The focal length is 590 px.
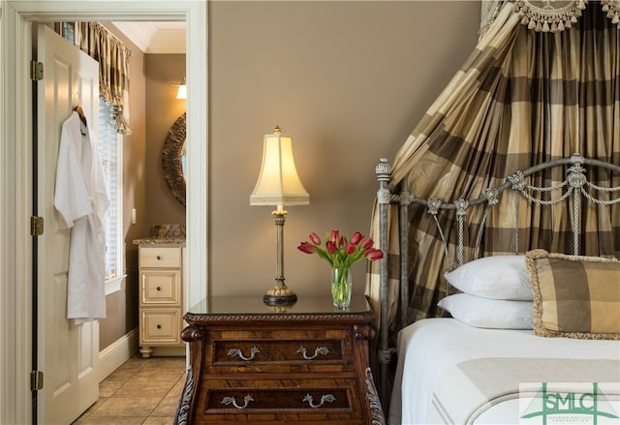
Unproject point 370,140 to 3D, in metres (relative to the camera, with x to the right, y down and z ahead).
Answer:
(0.29, -0.35, 2.86)

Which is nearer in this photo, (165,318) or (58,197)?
(58,197)

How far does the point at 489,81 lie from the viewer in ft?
8.89

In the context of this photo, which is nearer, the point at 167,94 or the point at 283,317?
the point at 283,317

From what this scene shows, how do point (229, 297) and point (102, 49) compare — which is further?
point (102, 49)

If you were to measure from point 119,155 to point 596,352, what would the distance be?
3800 millimetres

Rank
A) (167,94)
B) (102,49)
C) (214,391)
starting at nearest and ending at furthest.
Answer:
(214,391) < (102,49) < (167,94)

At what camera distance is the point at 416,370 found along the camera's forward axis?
2.22 metres

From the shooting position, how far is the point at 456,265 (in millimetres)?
2732

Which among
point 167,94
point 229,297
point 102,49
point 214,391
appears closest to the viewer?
point 214,391

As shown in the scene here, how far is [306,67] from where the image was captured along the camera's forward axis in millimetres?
2859

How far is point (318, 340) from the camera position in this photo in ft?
7.75

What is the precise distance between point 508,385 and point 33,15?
273 centimetres

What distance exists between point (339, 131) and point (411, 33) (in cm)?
59

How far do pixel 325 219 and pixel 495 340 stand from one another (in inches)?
40.5

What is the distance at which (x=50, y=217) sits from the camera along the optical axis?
3137mm

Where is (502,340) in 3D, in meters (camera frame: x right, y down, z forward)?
(0.70, 0.47, 2.16)

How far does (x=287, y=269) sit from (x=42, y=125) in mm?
1477

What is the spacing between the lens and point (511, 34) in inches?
103

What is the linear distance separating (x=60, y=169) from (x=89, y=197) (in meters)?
0.23

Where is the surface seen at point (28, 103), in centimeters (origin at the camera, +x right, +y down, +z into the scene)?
(-142, -55, 299)

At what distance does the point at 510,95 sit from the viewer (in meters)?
2.76

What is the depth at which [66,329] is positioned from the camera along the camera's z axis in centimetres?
334
